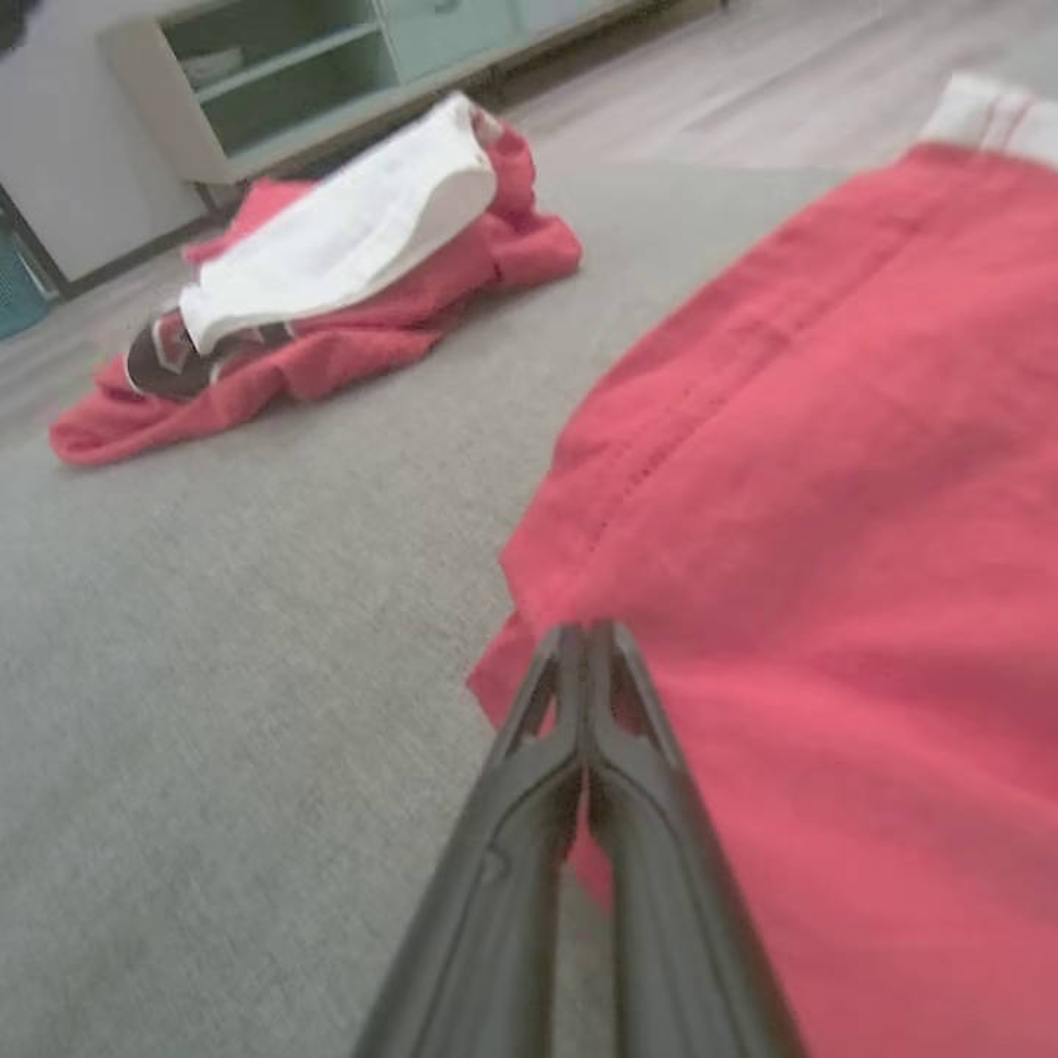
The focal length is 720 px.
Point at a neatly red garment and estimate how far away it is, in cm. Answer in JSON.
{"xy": [513, 252], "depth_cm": 28.1}
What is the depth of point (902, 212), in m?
0.127
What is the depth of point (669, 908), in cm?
6.1
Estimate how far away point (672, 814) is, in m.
0.069
